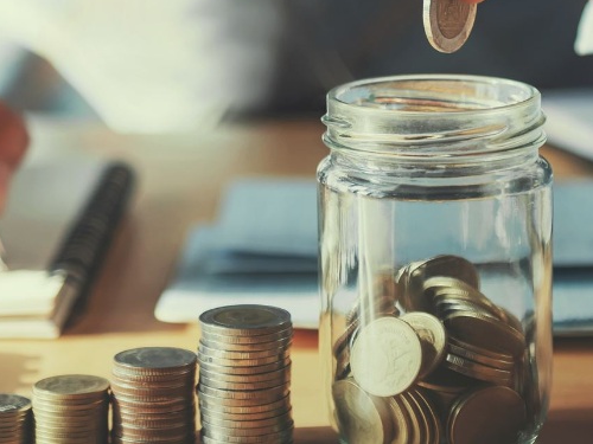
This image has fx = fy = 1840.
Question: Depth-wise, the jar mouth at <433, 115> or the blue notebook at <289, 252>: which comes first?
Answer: jar mouth

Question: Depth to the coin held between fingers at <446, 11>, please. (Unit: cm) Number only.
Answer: 52.8

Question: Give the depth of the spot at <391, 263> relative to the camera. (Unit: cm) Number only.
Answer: 51.3

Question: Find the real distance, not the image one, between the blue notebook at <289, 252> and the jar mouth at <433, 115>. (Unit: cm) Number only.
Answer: 15.9

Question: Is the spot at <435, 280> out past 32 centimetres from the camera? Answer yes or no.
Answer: Yes.

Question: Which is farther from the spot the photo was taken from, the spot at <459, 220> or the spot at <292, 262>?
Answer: spot at <292, 262>

